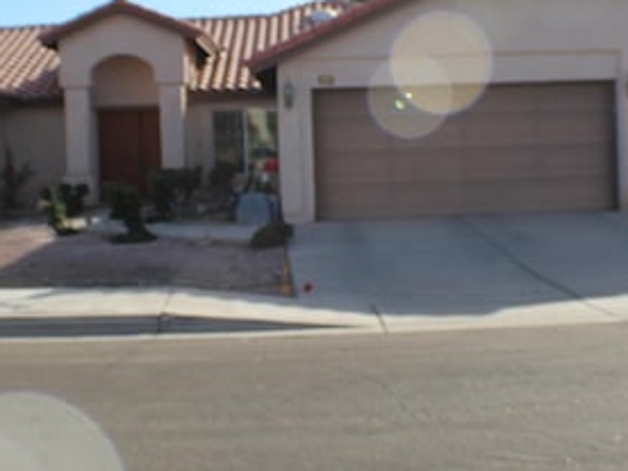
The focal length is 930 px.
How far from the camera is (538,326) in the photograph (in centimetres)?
908

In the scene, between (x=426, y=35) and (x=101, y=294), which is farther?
(x=426, y=35)

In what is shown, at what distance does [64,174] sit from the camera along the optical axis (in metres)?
21.6

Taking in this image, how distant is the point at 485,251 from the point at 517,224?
2282 mm

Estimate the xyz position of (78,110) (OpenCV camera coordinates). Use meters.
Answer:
(-5.06, -2.70, 19.88)

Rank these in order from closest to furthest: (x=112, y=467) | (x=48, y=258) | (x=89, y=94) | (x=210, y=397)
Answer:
(x=112, y=467), (x=210, y=397), (x=48, y=258), (x=89, y=94)

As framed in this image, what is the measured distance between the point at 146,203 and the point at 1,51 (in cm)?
814

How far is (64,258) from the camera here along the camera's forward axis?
13.1 meters

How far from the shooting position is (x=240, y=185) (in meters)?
20.1

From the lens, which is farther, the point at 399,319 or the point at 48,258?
the point at 48,258

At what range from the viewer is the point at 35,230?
1623cm

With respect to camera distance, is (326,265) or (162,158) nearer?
(326,265)

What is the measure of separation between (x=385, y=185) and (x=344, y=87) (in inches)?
73.9

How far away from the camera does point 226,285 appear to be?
37.9ft

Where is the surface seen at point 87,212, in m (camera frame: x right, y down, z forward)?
(-4.50, -0.46, 18.51)

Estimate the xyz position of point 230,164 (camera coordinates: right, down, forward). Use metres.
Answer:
(-1.87, -1.60, 20.89)

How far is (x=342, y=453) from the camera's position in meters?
5.38

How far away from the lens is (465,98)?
644 inches

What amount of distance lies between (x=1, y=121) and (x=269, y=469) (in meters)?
18.3

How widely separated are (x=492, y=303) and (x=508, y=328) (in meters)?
1.34

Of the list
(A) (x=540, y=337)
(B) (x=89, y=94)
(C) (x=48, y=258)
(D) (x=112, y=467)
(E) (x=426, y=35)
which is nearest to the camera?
(D) (x=112, y=467)

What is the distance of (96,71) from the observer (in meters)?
20.9

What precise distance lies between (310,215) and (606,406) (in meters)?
10.5
